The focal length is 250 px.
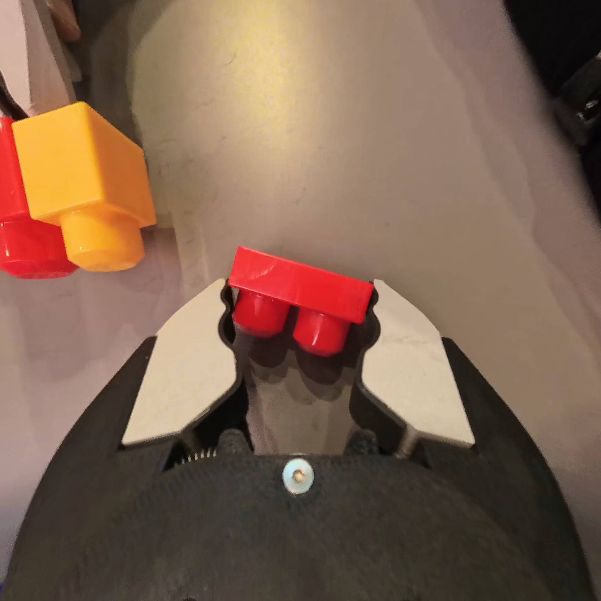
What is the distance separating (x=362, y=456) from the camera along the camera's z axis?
52 millimetres

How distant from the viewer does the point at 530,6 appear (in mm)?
150

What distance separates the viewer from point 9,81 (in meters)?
0.094

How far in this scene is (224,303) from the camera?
106mm

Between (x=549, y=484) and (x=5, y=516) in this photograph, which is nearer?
(x=549, y=484)

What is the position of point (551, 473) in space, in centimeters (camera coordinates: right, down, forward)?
(5.3, 3.6, 5.3)

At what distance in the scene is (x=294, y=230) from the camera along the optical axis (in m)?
0.148

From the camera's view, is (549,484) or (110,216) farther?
(110,216)

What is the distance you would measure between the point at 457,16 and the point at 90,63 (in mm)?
233

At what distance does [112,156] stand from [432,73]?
186 mm

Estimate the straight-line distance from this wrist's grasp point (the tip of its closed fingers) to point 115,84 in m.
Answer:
0.169

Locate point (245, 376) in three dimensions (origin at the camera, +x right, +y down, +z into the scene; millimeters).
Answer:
(-30, 42, 140)

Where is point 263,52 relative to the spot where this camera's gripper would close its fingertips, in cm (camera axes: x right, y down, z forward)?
(-2.3, -14.5, 1.5)

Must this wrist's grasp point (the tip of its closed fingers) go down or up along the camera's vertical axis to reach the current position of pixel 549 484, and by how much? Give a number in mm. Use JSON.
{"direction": "down", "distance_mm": 48}

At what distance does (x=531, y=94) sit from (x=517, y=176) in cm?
5.5

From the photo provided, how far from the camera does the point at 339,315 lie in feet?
0.365

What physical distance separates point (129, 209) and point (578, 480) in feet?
0.852

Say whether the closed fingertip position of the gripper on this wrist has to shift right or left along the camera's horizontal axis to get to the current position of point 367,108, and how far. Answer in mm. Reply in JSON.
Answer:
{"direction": "right", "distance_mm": 42}

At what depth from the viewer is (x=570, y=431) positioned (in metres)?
0.136

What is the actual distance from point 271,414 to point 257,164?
5.74 inches

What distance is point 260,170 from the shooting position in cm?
15.1

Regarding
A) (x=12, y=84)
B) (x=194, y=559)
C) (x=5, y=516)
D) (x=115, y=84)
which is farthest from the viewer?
(x=115, y=84)

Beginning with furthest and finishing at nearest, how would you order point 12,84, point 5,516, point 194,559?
point 5,516 > point 12,84 > point 194,559

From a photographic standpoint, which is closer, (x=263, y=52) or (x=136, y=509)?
(x=136, y=509)

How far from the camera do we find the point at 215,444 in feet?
0.227

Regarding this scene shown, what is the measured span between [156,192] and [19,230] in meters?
0.067

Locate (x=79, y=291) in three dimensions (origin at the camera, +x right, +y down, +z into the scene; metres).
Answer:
(-0.127, -0.005, 0.145)
